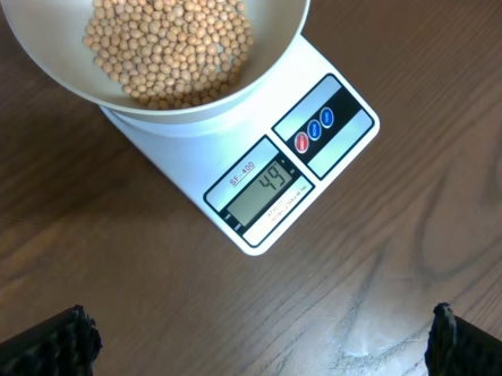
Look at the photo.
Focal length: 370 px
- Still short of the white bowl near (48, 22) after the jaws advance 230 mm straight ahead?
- no
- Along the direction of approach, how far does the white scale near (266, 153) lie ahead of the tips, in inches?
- About 7.6 in along the axis.
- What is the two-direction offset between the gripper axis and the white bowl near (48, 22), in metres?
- In the gripper frame, pointing the fingers straight at the white bowl near (48, 22) calls for a shift of 0.130 m left and 0.074 m up.
